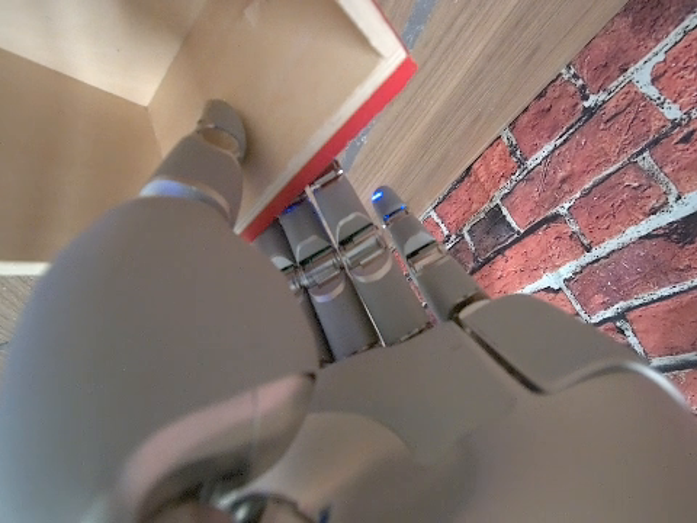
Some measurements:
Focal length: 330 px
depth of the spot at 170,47 6.9 inches or so.
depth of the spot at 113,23 6.2 inches or so.
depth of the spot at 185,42 6.8 inches or so.
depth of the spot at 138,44 6.6 inches or so.
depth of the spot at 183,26 6.6 inches or so.
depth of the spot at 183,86 6.9 inches or so.
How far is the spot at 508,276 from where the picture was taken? Around 21.0 inches.
